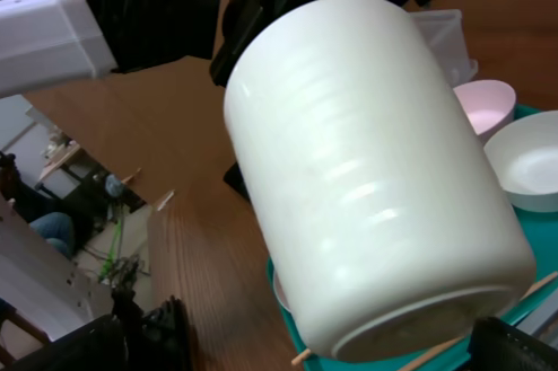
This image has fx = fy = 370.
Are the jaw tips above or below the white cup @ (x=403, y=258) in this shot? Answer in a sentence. In the shot, the jaw tips are below the white cup @ (x=403, y=258).
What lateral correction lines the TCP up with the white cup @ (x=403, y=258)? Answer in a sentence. Relative to the jaws, the side-to-side position of the white cup @ (x=403, y=258) is 24 mm to the right.
